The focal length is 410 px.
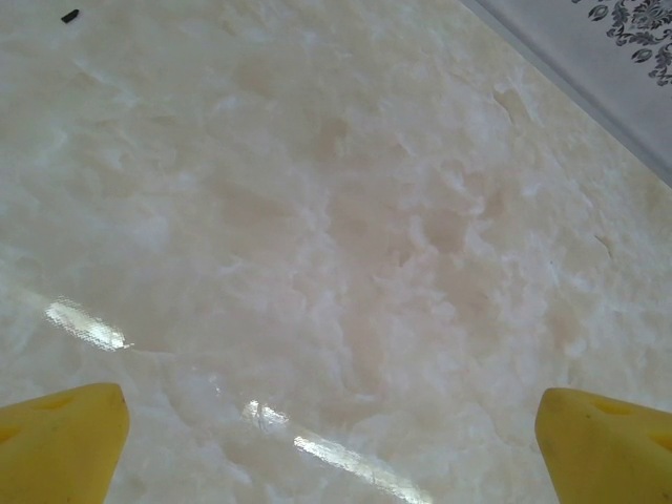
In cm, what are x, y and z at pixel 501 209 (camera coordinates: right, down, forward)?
(13.9, -3.7, 33.2)

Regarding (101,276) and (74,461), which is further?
(101,276)

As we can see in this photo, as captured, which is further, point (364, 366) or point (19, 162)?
point (364, 366)

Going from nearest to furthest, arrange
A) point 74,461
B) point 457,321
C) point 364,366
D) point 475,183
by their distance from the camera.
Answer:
point 74,461, point 364,366, point 457,321, point 475,183

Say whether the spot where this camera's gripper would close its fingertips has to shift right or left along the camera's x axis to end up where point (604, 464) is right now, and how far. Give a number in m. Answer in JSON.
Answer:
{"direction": "right", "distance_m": 0.048}

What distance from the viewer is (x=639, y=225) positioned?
396mm

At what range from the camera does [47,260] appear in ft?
0.690

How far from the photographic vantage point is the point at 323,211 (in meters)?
0.273

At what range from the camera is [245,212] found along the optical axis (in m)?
0.253

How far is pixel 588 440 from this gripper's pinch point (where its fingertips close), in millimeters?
51

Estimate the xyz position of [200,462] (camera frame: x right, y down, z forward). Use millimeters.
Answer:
(-70, 113, 223)

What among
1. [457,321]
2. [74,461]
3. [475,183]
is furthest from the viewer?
[475,183]

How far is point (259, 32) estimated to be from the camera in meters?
0.276

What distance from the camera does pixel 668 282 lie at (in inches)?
15.64

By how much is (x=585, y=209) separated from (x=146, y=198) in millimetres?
362

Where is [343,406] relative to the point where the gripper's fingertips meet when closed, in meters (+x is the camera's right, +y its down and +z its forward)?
(0.008, 0.060, 0.165)

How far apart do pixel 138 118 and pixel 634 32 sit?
16.26 inches

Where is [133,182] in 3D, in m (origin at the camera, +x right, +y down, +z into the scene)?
(-0.110, -0.041, 0.232)

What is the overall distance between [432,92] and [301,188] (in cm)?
14.1

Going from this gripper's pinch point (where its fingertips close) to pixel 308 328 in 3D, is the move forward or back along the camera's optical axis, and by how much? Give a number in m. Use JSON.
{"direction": "forward", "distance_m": 0.163}

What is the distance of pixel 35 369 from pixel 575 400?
0.753 feet

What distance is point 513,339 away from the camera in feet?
1.034

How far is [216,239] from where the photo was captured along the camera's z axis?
0.244m

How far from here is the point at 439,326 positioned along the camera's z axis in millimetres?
292

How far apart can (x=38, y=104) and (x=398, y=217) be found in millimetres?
225

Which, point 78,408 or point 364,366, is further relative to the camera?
point 364,366

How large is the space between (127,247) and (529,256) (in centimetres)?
29.5
